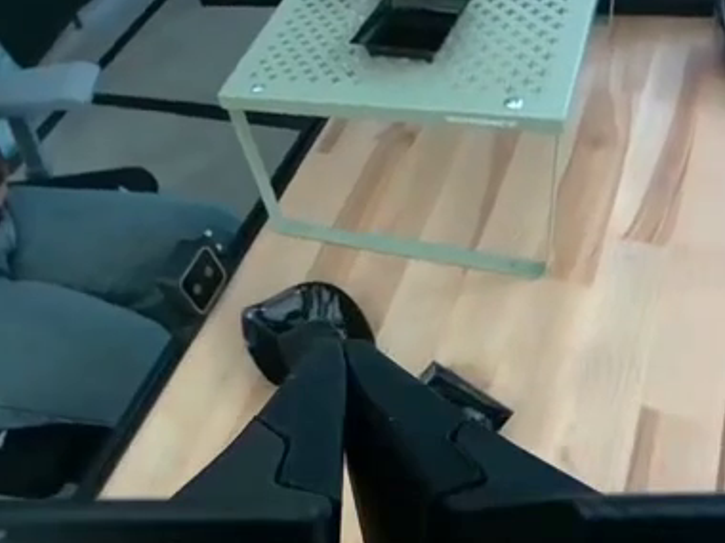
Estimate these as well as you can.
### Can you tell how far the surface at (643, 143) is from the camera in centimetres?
53.3 cm

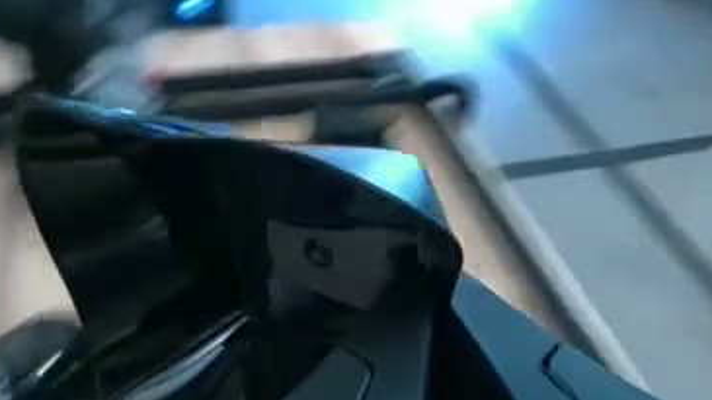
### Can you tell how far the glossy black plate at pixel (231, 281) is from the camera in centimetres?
13.2 cm

